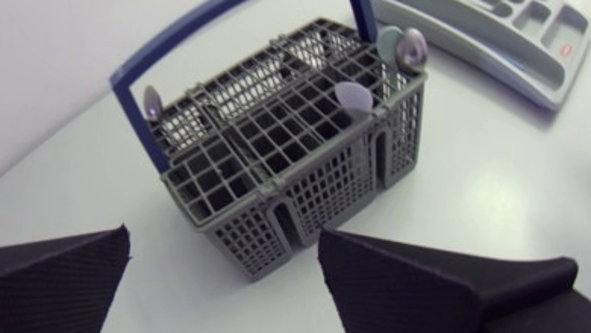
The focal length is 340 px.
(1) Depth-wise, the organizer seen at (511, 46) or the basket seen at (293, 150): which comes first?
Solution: the basket
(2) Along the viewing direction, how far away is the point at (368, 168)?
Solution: 28.8 cm
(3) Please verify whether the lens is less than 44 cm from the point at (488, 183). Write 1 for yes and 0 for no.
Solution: 1
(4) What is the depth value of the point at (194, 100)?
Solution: 29.8 cm
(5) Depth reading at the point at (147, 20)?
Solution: 55.8 cm
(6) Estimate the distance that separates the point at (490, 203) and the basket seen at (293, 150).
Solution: 21.5 cm
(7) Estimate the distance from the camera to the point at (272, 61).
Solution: 30.8 cm
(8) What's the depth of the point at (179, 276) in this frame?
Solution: 32.6 cm
